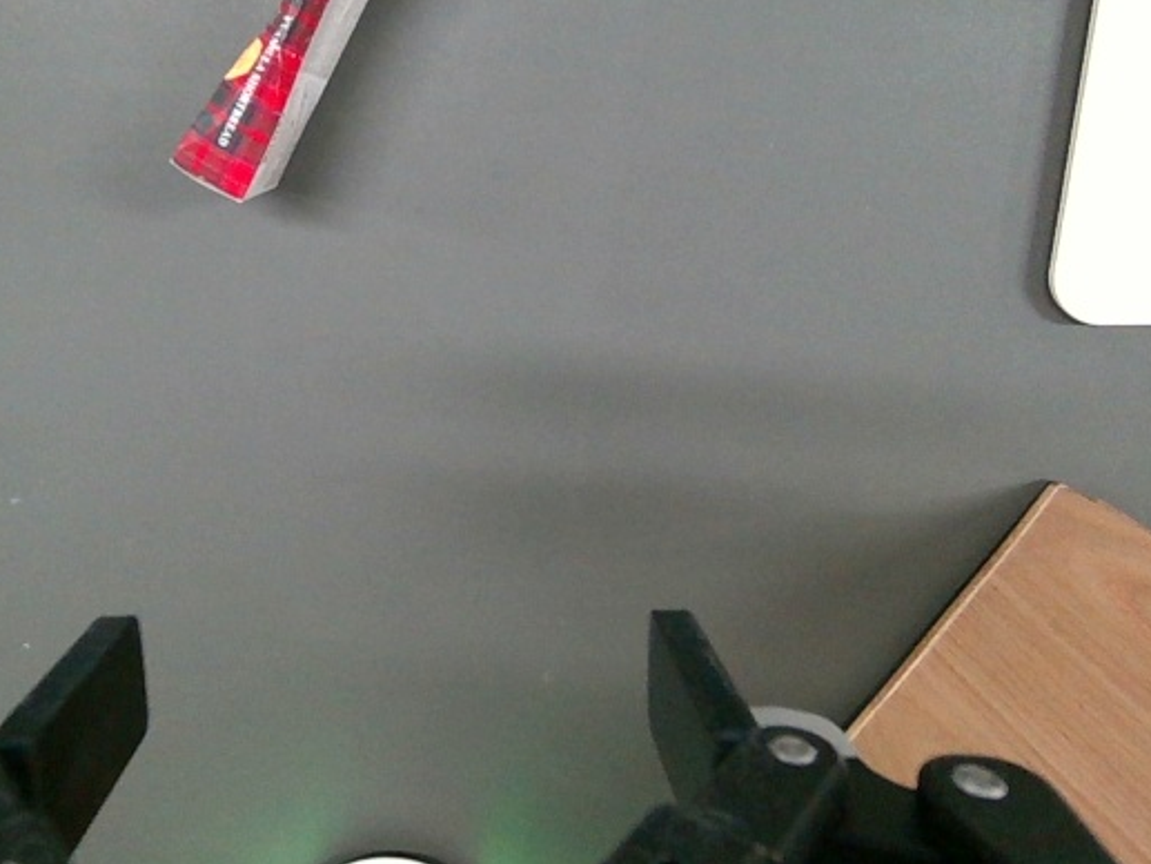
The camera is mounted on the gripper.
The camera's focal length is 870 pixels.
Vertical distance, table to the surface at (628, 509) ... 0.0 cm
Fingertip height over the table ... 37.9 cm
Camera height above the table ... 52.5 cm
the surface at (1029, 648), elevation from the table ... 7.2 cm
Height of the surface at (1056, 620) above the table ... 7.3 cm
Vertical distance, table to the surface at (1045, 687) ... 9.8 cm
